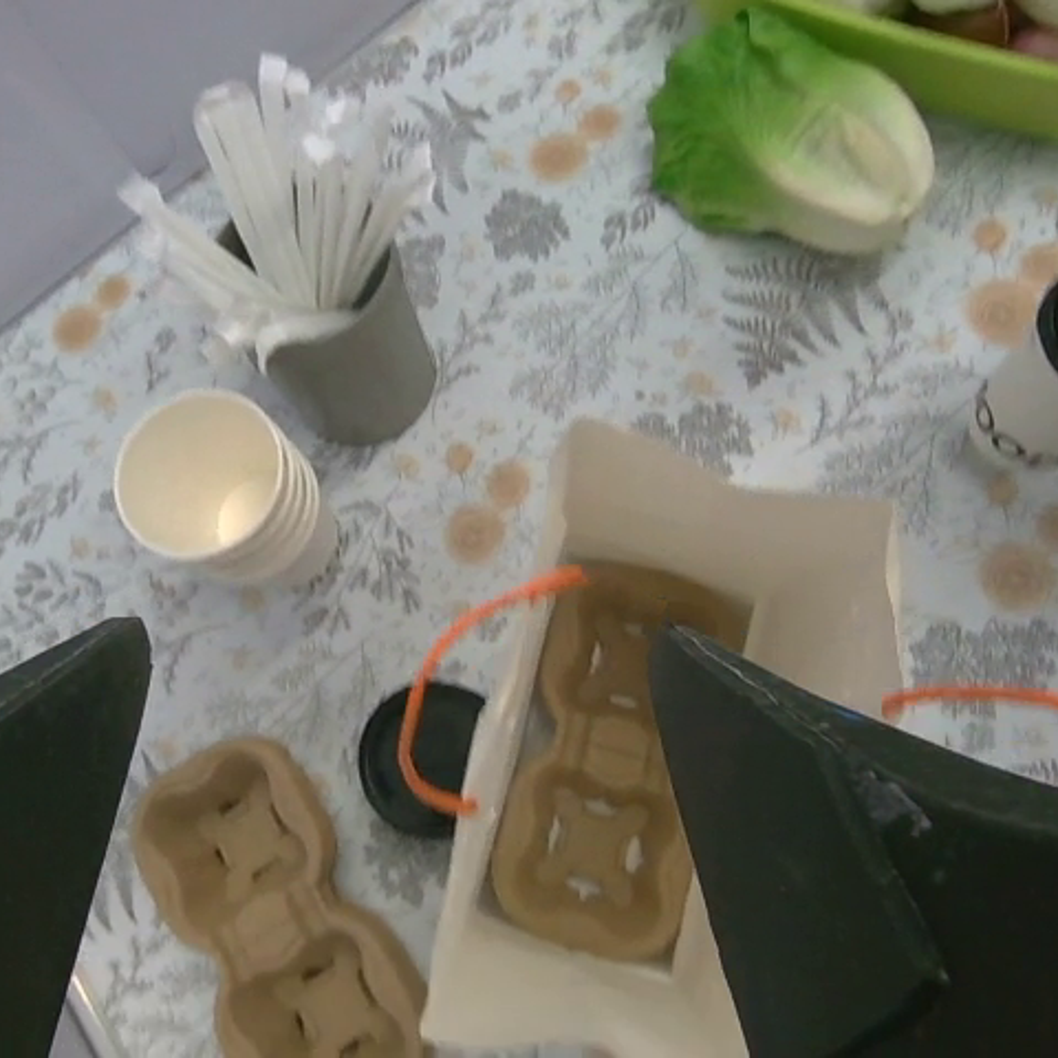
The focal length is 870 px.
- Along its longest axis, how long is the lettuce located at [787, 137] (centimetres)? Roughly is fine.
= 17
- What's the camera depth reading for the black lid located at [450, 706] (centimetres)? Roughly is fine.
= 53
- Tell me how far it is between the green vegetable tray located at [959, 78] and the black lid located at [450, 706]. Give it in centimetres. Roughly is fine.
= 50
